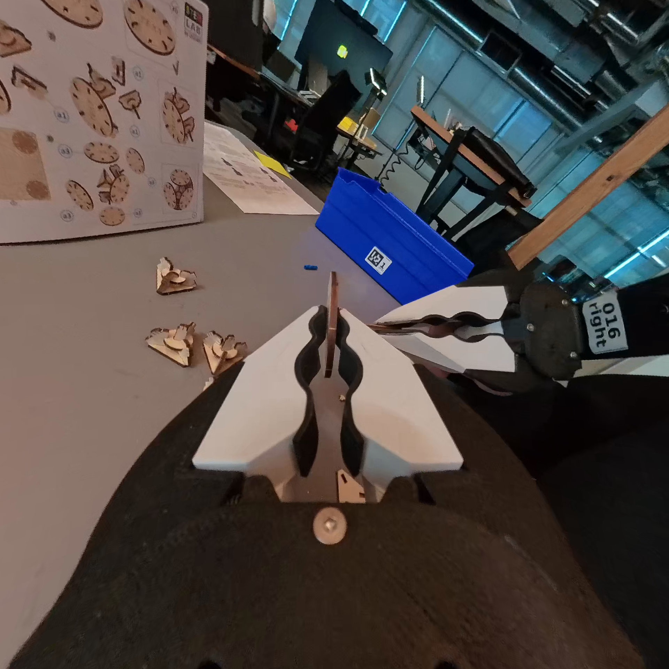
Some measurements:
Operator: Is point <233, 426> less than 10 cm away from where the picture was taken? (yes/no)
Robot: Yes
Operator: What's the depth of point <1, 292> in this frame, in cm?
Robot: 15.8 cm from the camera.
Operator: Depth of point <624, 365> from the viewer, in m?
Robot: It's about 2.492 m away.
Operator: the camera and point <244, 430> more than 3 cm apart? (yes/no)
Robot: Yes
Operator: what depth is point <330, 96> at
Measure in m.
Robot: Somewhere near 1.866 m.
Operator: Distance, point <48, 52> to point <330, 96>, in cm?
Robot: Around 222.8 cm.
